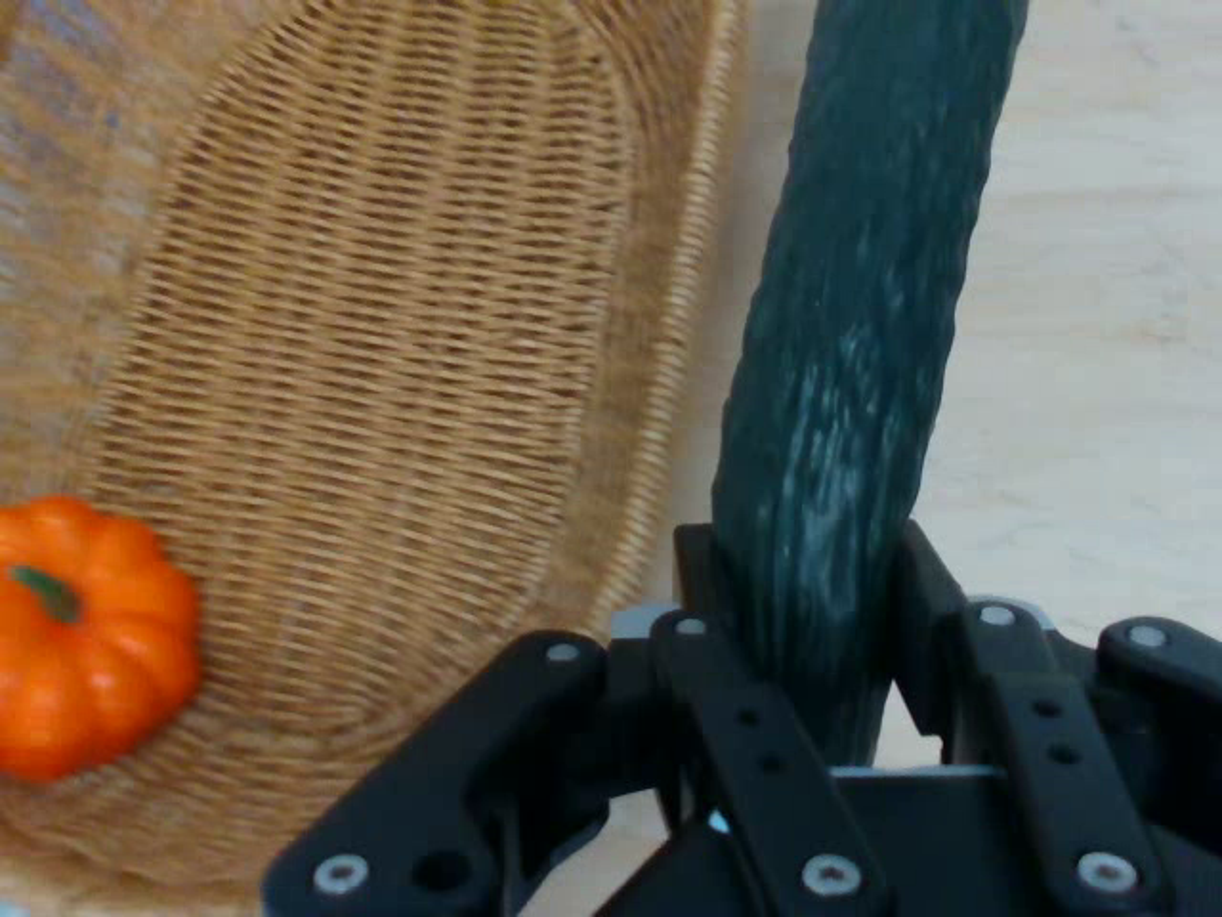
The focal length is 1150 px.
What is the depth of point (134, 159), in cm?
40.8
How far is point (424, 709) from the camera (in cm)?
34.7
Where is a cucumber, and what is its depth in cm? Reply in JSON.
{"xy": [862, 363], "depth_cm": 16.9}
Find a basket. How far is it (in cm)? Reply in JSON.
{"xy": [384, 384], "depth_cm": 37.8}
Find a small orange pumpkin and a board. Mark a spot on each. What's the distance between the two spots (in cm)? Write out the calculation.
Small orange pumpkin: pixel (86, 629), depth ≈ 32.9 cm
Board: pixel (1106, 344), depth ≈ 33.3 cm
Offset in the image plane ≈ 30.1 cm
Depth offset = 33.3 - 32.9 = 0.4 cm
Distance = √(offset in the image plane² + depth offset²) = √(30.1² + 0.4²) = 30.1 cm
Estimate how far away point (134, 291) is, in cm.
40.2
